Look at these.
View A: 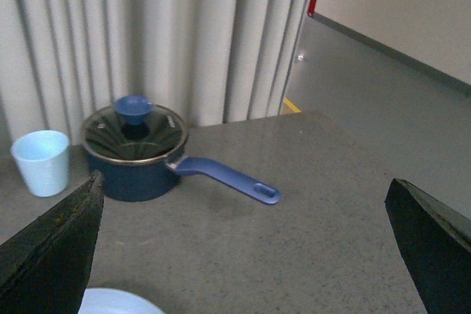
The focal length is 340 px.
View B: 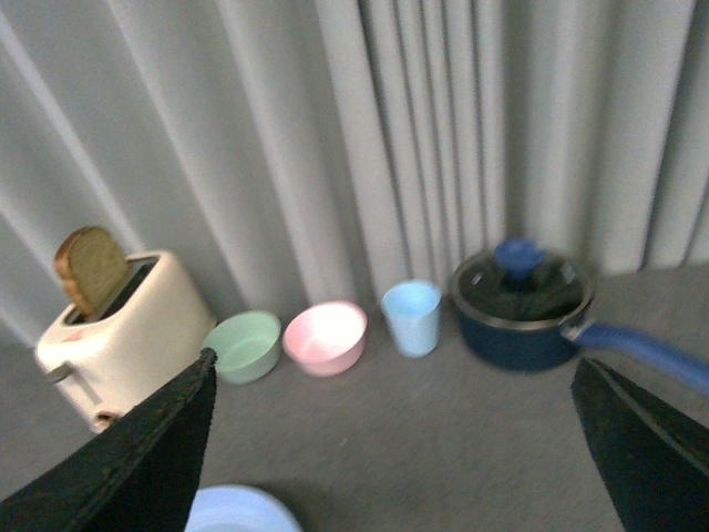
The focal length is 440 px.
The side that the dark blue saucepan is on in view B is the right.
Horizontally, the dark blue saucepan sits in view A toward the left.
